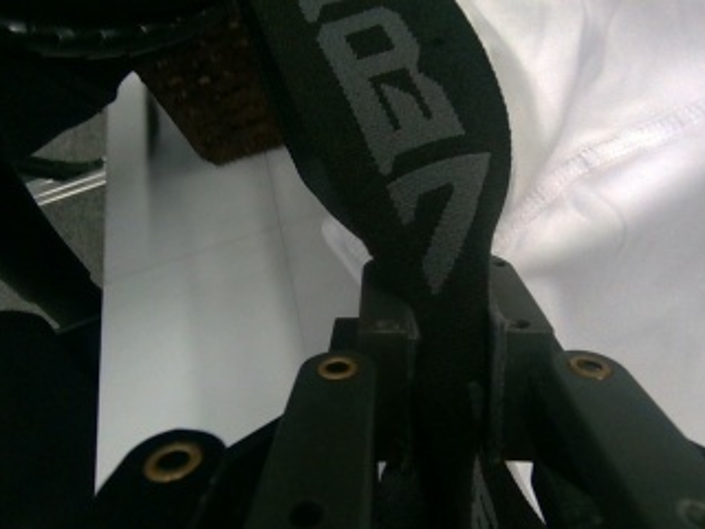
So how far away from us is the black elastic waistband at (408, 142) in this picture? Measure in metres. 0.08m
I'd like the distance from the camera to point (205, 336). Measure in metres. 0.25m
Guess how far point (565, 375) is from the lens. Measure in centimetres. 7cm
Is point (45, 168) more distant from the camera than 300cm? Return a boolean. False
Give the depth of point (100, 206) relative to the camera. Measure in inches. 49in
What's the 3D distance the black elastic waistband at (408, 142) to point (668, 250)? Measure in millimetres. 200mm
